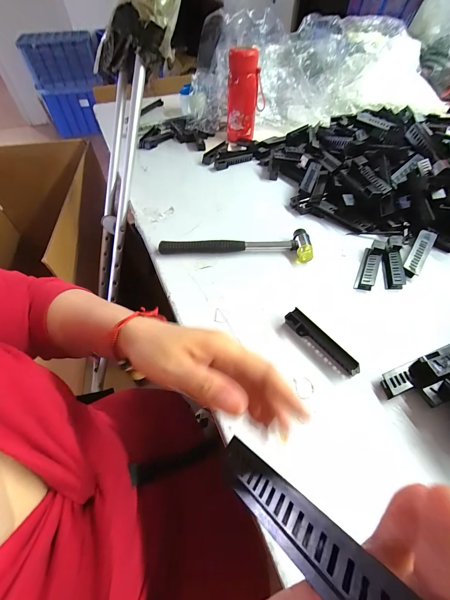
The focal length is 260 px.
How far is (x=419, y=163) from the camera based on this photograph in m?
0.437

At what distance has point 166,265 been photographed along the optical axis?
40.1cm

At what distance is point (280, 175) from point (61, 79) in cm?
229.6

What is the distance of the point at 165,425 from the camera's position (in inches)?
18.07

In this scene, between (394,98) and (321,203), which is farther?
(394,98)

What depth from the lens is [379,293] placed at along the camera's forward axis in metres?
0.363

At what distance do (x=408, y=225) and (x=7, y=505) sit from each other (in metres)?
0.559

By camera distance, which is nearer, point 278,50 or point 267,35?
point 267,35

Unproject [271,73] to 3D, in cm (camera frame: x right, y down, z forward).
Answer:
(11.4, -55.4, 63.2)

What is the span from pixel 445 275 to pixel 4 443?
0.545 m

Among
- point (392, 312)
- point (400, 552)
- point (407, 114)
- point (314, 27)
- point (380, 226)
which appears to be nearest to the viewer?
point (400, 552)

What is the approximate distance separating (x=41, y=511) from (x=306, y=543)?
0.184m

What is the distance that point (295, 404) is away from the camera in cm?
18.8

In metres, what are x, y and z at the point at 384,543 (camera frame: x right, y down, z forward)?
(0.064, 0.097, 0.103)

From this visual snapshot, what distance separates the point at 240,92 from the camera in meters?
0.645

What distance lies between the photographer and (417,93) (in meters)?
0.696

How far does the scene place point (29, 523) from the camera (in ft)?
0.568

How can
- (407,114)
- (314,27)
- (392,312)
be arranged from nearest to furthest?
(392,312) → (407,114) → (314,27)

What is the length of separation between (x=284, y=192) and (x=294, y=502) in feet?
1.862

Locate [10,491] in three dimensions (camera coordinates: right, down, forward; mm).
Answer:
(-147, 131, 176)

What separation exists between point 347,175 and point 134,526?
593 millimetres

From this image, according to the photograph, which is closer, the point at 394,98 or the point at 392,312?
the point at 392,312

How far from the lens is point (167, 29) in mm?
397
